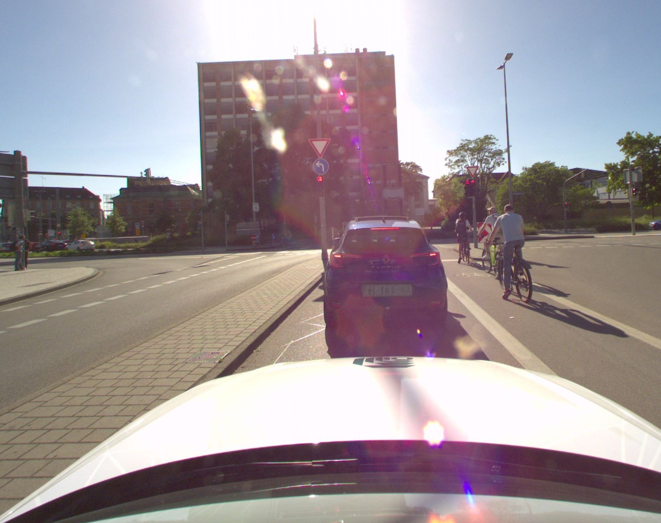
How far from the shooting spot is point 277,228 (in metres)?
68.3

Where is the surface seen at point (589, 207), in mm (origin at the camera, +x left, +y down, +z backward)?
(-32659, -6584, -41916)

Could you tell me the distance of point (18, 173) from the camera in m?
21.2

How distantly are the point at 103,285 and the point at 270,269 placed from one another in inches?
193

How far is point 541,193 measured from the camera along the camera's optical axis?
39271 mm

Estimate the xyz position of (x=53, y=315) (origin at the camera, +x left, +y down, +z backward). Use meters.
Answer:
(5.19, 0.95, -7.90)

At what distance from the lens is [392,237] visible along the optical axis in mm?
5043

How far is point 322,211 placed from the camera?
53700mm

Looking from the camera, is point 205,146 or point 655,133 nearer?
point 655,133

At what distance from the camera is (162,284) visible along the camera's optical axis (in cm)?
1128

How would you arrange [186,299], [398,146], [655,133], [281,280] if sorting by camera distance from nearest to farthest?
[186,299], [281,280], [655,133], [398,146]

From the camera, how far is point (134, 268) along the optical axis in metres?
18.1

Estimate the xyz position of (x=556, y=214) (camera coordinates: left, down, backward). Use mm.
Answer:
(-34039, -6777, -50754)

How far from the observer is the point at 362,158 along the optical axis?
77.5 meters

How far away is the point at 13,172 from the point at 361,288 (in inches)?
937

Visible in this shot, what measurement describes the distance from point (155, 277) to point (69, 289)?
220 cm

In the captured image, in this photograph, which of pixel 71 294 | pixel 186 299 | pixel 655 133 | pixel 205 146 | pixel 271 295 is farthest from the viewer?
pixel 205 146

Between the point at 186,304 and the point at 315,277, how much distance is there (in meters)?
3.05

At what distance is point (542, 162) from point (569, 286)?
40.9 metres

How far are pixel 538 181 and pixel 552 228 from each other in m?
6.17

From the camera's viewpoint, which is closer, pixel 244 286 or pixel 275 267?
pixel 244 286

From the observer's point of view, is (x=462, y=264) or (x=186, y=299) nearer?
(x=186, y=299)

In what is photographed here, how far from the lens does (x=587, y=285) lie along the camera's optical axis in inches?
297
